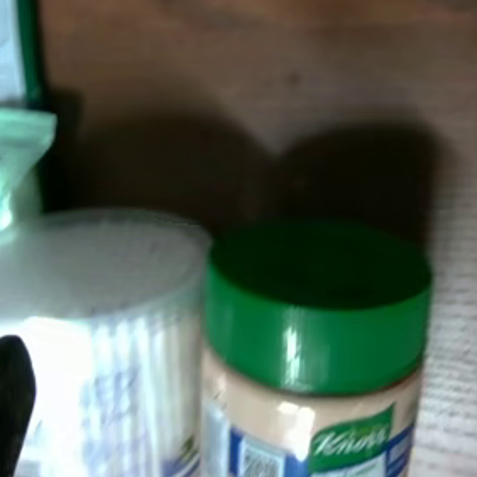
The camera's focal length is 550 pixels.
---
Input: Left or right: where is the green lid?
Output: right
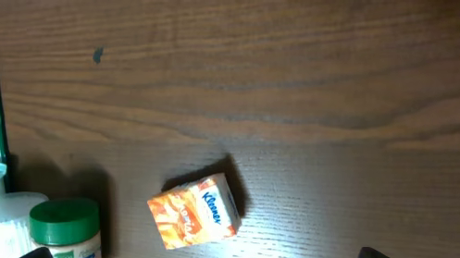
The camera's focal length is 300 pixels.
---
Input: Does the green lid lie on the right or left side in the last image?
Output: left
